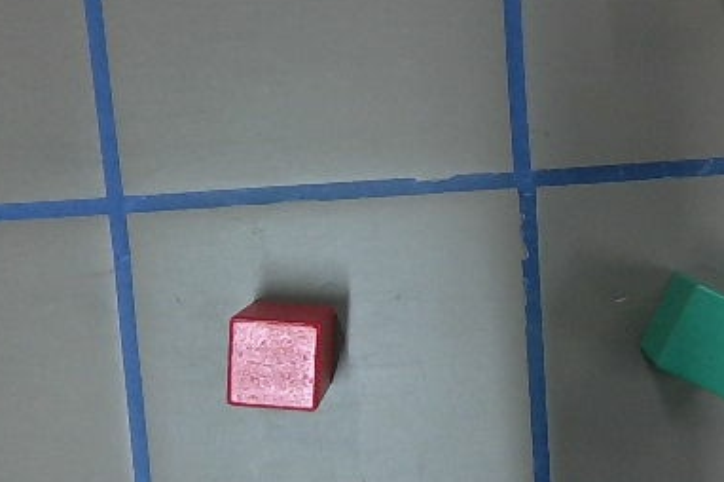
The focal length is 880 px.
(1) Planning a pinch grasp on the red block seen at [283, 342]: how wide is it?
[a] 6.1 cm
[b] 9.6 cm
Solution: a
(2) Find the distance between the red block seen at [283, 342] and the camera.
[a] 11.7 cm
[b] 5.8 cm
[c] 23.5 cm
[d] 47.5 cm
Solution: d
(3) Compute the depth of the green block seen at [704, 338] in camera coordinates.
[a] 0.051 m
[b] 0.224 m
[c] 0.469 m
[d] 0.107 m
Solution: c
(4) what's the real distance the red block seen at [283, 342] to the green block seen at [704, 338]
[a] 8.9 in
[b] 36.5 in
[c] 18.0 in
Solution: a
